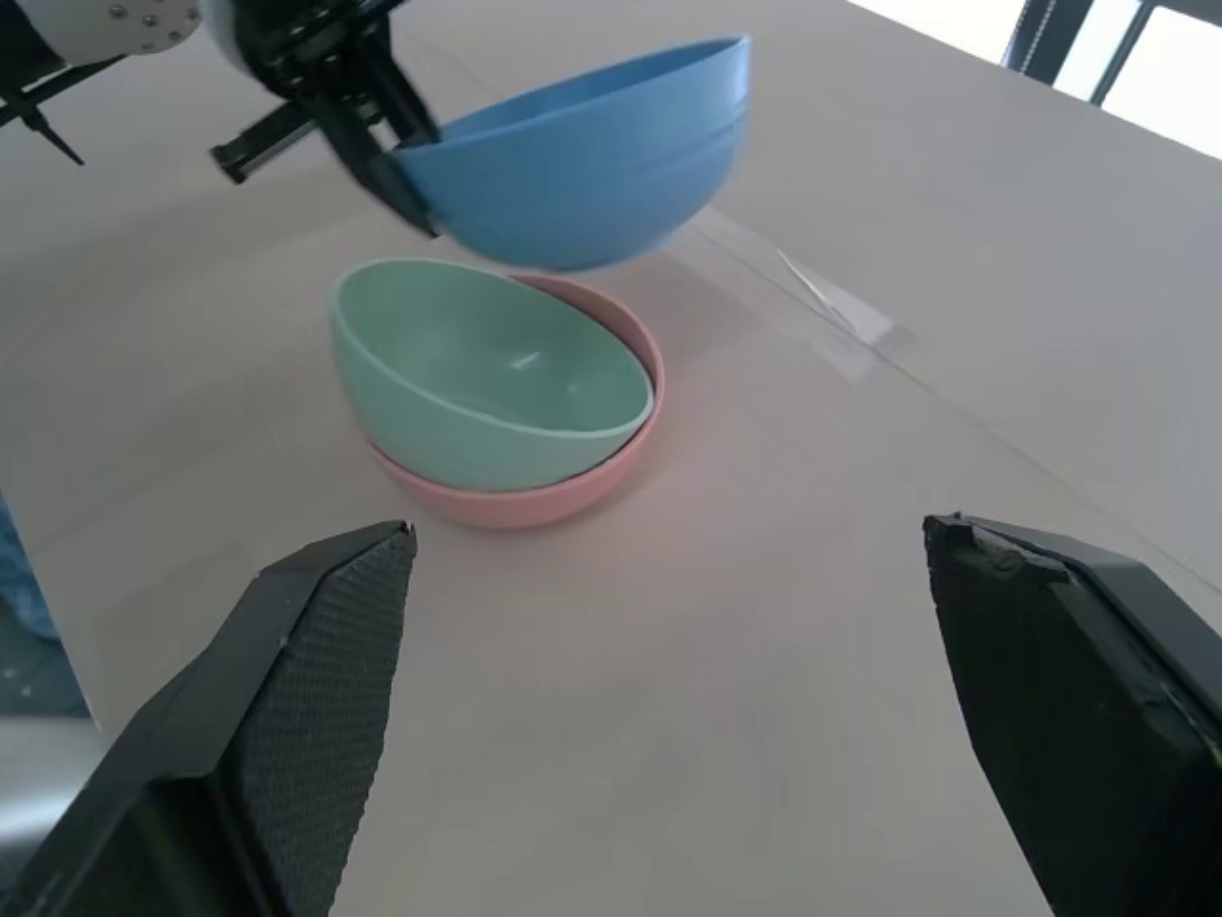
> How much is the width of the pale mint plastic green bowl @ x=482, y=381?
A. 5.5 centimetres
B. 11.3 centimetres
B
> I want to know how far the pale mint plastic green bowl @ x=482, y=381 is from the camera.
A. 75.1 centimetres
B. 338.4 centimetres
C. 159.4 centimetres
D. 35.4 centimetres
D
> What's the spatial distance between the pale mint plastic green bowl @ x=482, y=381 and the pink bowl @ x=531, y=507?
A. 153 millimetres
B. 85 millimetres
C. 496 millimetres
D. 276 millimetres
B
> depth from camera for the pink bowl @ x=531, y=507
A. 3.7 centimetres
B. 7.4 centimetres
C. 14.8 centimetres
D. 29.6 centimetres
D
